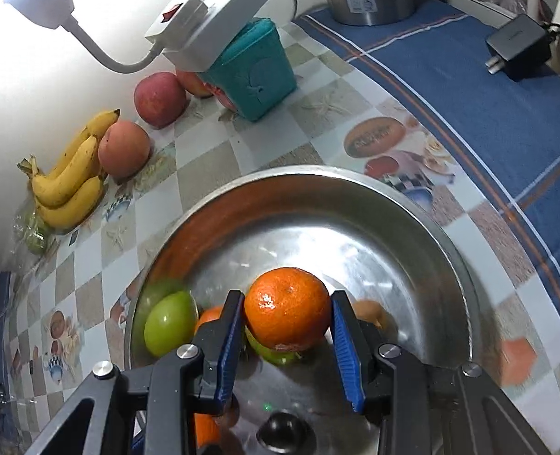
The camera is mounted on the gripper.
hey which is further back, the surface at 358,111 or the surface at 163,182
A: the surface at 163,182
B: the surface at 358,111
A
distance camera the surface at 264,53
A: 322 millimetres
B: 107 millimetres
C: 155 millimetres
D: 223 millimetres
D
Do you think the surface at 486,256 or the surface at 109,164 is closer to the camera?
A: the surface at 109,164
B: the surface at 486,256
B
